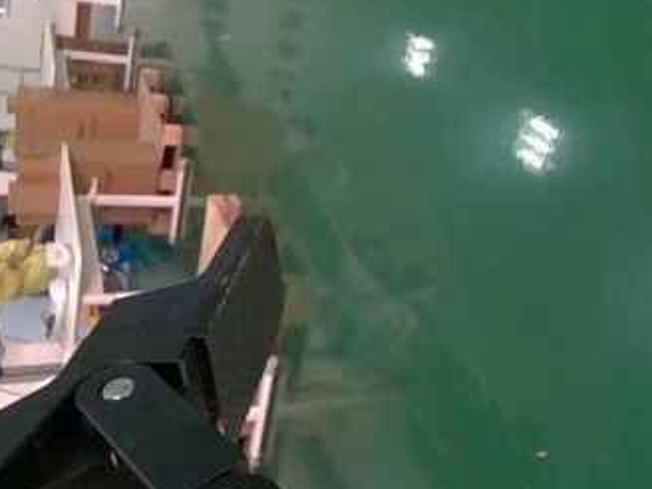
Prompt: Is the point at 80,484 nearer to the point the photo was taken from than the point at 257,354?
Response: yes

Prompt: I'm wondering how far the point at 130,412 is from the point at 154,480. Use inches. Reply in plain English.
Response: It comes to 0.5 in.

Prompt: how far away is the point at 130,412 from the camera in this shot
Use inches. Reply in plain English.
Response: About 4.3 in from the camera.

Prompt: Give the depth of the point at 156,424 relative to the camera. Use inches. Reply in plain English.
Response: Estimated at 4.2 in.

Prompt: Please tell me the depth of the point at 60,478 as seen from the camera. Use inches. Reply in plain English.
Response: That's 4.3 in.

Prompt: the depth at the point at 154,480? Use inches. Reply in plain English.
Response: It's about 3.8 in away.

